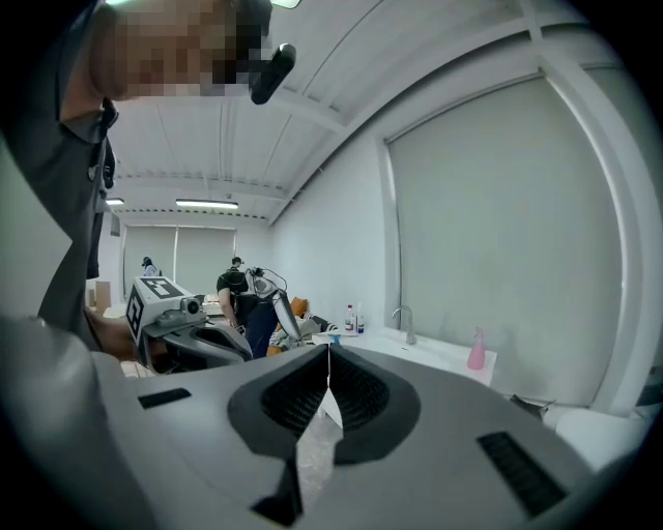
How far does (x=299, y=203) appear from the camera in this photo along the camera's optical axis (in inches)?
108.53

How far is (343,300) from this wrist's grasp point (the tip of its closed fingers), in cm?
154.1

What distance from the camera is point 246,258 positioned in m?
4.139

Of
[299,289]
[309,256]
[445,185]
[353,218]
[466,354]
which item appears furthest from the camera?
[299,289]

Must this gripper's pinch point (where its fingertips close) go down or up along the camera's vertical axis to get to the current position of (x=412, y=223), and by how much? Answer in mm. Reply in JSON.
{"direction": "up", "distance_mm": 393}

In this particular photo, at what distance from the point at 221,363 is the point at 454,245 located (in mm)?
1241

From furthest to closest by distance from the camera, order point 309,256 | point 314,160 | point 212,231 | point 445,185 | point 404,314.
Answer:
point 212,231
point 309,256
point 314,160
point 404,314
point 445,185

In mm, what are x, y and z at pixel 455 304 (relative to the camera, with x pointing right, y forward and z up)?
(826, 876, -270)

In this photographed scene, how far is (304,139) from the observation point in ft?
5.392

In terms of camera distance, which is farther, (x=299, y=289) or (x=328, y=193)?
(x=299, y=289)

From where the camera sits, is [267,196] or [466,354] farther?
[267,196]

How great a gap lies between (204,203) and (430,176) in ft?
10.993

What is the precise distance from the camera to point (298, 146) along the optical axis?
176.9 cm

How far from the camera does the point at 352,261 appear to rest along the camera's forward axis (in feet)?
4.929

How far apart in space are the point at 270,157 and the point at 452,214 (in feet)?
7.691

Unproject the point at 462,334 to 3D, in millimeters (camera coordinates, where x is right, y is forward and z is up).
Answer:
(862, 806, -465)

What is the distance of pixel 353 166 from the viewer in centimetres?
150.1

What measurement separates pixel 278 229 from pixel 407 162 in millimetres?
3600

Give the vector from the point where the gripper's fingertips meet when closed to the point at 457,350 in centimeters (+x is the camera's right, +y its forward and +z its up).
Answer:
(72.6, 58.3, -44.0)

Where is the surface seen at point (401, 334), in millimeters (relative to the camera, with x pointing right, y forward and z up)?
(493, 1008, -501)

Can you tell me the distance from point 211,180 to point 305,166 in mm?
1703

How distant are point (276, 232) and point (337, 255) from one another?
10.200ft

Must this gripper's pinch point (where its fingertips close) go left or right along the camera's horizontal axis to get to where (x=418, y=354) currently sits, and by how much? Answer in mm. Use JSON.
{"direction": "right", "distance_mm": 498}

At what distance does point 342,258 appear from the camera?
5.398ft

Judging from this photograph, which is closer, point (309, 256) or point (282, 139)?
point (282, 139)

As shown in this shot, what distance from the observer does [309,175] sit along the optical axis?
2.177 metres

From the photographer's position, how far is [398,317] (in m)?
1.250
